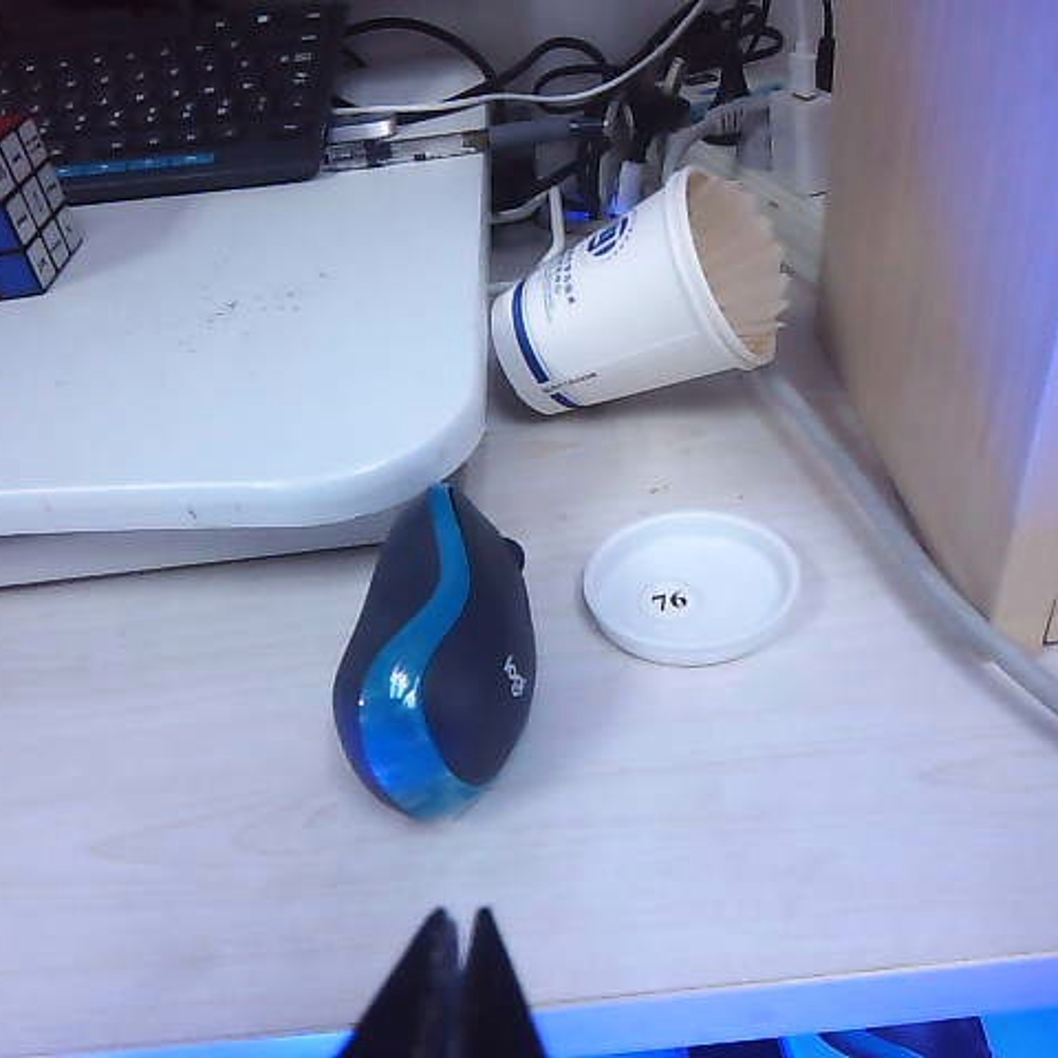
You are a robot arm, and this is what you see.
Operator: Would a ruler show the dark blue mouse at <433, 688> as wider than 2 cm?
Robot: yep
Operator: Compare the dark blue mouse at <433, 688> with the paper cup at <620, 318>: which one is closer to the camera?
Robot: dark blue mouse
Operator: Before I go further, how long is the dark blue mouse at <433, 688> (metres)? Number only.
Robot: 0.081
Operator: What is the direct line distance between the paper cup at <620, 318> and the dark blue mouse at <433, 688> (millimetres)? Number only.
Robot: 173
